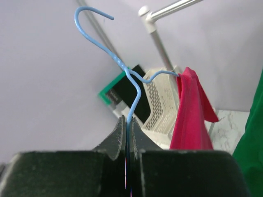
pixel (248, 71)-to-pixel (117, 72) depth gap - 39.5 centimetres
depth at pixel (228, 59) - 57.7 centimetres
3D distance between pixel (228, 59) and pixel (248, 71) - 8.1 centimetres
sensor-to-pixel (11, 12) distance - 63.2 centimetres
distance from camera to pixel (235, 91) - 65.4 centimetres
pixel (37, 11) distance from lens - 68.7 centimetres
